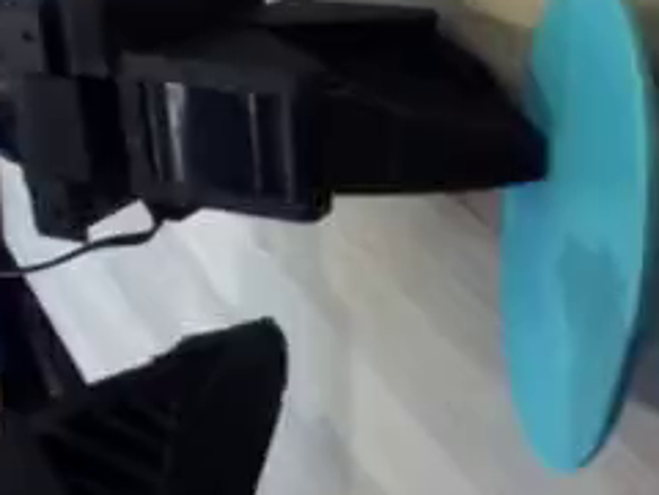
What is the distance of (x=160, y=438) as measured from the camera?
162 mm

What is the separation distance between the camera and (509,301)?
27.3 cm

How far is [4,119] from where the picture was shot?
0.306 m

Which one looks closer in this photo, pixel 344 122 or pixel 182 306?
pixel 344 122

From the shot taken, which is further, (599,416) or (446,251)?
(446,251)

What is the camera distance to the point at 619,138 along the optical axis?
7.47 inches

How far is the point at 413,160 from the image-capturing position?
250 millimetres

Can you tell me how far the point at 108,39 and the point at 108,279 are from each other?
1.461 ft

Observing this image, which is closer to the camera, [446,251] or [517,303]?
[517,303]

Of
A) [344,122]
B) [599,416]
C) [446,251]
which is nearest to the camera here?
[599,416]

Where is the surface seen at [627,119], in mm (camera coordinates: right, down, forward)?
(56, -24, 185)

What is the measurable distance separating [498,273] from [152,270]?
0.333 m

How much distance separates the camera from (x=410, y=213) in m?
0.342

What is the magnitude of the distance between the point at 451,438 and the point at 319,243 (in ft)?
0.331

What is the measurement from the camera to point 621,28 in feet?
0.621

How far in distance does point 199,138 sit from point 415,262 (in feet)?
0.368

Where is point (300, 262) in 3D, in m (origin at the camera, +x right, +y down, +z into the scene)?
(-0.011, 0.006, 0.425)

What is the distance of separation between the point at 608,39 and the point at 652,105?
0.088 feet

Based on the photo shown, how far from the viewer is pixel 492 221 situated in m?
0.301

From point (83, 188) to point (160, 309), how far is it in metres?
0.331

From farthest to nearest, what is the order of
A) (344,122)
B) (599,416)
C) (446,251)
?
(446,251) → (344,122) → (599,416)

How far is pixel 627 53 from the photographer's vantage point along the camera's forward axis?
185 millimetres

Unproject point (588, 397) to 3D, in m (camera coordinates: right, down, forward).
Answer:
(0.053, 0.031, 0.199)
